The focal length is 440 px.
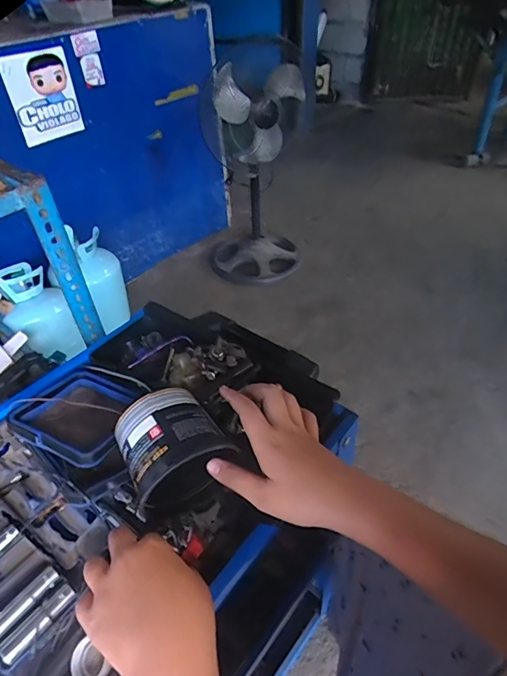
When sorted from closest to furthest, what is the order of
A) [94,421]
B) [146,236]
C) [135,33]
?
[94,421] → [135,33] → [146,236]

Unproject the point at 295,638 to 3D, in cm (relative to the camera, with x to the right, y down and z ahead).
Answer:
(8.2, 59.1, 86.4)

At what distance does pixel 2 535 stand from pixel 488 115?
2.450 m

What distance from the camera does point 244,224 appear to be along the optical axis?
1918mm

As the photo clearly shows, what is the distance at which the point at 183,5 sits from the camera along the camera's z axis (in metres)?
1.384

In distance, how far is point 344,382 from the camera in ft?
5.002

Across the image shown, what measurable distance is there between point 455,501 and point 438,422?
23.5 centimetres

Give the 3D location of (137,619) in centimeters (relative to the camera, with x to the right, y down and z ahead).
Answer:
(-7.8, 19.0, 29.6)

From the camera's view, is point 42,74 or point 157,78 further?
point 157,78

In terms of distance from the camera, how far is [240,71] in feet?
4.497

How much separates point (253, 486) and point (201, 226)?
1.708 metres

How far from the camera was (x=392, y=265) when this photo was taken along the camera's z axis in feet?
6.647

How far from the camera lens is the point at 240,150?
151.0 centimetres

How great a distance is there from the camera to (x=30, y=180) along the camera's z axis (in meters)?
0.513

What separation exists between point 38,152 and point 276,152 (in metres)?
0.767

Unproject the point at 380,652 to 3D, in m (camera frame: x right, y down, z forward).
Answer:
(0.130, 0.320, 0.447)

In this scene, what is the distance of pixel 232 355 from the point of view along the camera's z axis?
0.505m

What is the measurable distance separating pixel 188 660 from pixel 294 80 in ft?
5.215

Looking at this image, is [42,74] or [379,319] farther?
[379,319]

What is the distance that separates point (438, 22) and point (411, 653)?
2600 mm

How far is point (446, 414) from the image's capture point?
132.6 centimetres

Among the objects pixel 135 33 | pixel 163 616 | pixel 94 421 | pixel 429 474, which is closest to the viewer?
pixel 163 616

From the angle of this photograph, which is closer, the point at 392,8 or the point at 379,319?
the point at 379,319
